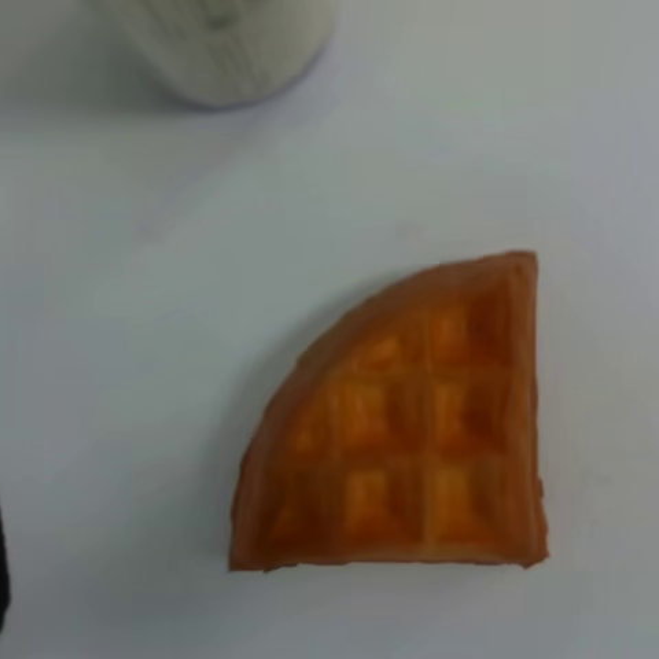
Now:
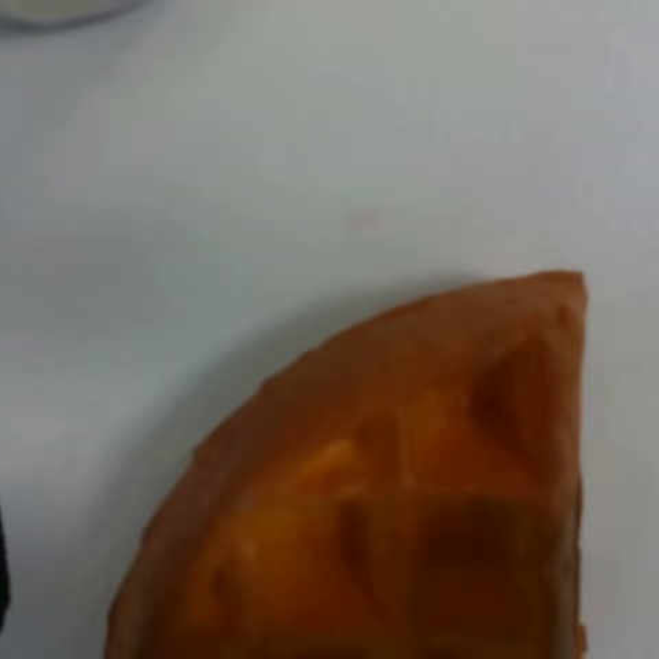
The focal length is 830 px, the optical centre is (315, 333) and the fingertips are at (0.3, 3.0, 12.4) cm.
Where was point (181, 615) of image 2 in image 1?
[295, 442]
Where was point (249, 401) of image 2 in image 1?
[333, 325]
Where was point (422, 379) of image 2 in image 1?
[437, 302]
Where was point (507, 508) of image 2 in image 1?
[487, 383]
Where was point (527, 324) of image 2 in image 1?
[498, 273]
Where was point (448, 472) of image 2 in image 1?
[452, 360]
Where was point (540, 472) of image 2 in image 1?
[505, 360]
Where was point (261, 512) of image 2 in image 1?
[343, 380]
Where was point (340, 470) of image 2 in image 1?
[389, 359]
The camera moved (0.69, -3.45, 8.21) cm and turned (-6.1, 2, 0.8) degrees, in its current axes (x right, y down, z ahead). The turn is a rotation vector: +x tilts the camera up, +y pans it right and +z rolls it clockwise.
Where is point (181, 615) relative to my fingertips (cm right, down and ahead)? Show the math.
In image 1: (295, 442)
Lens distortion: small
Corrected for the turn = (295, 442) rotated by (6.1, -2, -0.8) degrees = (267, 354)
Parallax in y = 354 − 615 = -261 px
Pixels from centre = 354 − 333 = 21 px
Depth = (focal length × move down − pixels from centre × move ahead) / parallax = (830 × (-3.45) − 21 × 8.21) / (-261) = (-2863.5 − 172.41) / (-261) = -3035.91 / (-261) = 11.6 cm
Right of the camera = (x − centre x) × depth / focal length = (181 − 315) × 11.6 / 830 = -1.9 cm
Down from the camera = (y − centre y) × depth / focal length = (615 − 333) × 11.6 / 830 = 3.9 cm
From the fingertips = (right, down, depth) − fingertips = (-1.9, 3.9, 11.6) − (0.3, 3.0, 12.4) = (-2.2, 0.9, -0.8) cm
Between the fingers? maybe
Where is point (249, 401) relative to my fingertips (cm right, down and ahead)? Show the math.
In image 1: (333, 325)
Lens distortion: small
Corrected for the turn = (333, 325) rotated by (6.1, -2, -0.8) degrees = (303, 236)
Parallax in y = 236 − 401 = -165 px
Pixels from centre = 236 − 333 = -97 px
Depth = (focal length × move down − pixels from centre × move ahead) / parallax = (830 × (-3.45) − (-97) × 8.21) / (-165) = (-2863.5 − (-796.37)) / (-165) = -2067.13 / (-165) = 12.5 cm
Right of the camera = (x − centre x) × depth / focal length = (249 − 315) × 12.5 / 830 = -1.0 cm
Down from the camera = (y − centre y) × depth / focal length = (401 − 333) × 12.5 / 830 = 1.0 cm
From the fingertips = (right, down, depth) − fingertips = (-1.0, 1.0, 12.5) − (0.3, 3.0, 12.4) = (-1.3, -2.0, 0.1) cm
Between the fingers? maybe
